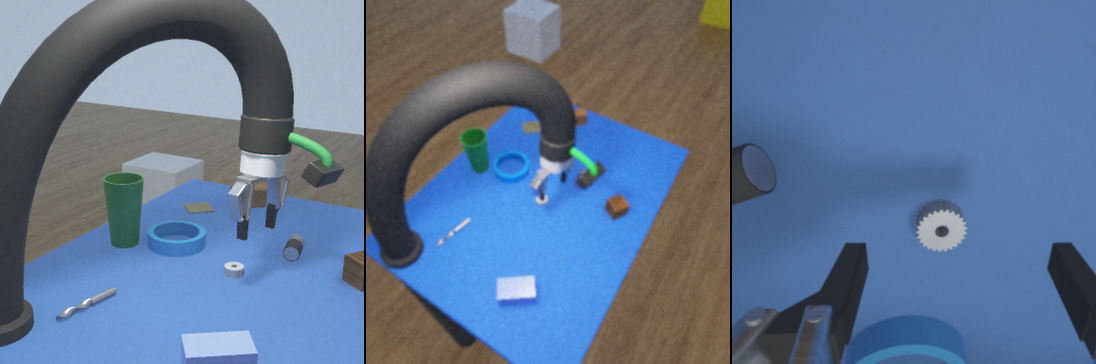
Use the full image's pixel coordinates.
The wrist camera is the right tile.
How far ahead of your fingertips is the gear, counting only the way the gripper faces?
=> 61 mm or so.
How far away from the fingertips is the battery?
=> Close to 107 mm.
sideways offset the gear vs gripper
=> 8 mm to the left.
